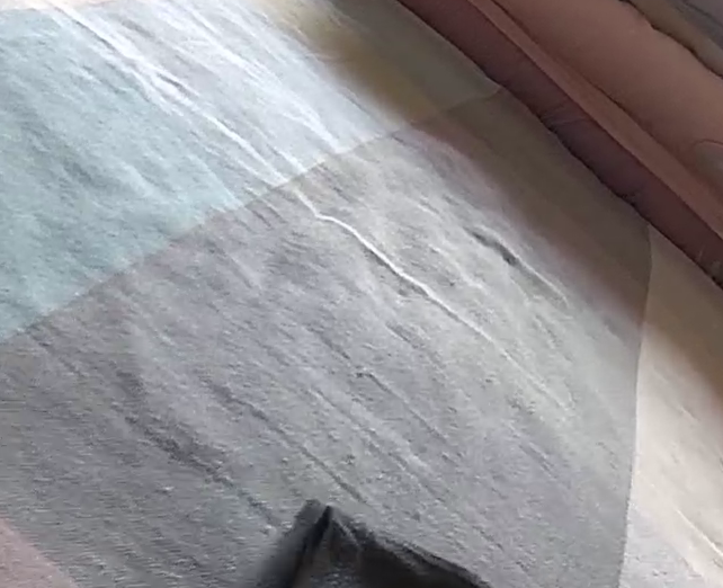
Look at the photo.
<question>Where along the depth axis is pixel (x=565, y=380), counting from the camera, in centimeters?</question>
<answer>Depth: 45.8 centimeters.</answer>
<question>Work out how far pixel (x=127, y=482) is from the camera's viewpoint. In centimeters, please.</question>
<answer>Its depth is about 23.2 centimeters.</answer>
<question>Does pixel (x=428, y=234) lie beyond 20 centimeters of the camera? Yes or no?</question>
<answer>yes</answer>
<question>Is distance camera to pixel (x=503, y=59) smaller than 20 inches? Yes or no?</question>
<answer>no</answer>
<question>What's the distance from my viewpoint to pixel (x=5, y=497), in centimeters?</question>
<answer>Roughly 20.4 centimeters from the viewpoint.</answer>
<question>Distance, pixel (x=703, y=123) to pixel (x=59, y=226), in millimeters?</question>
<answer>Around 783 millimeters, point to point.</answer>
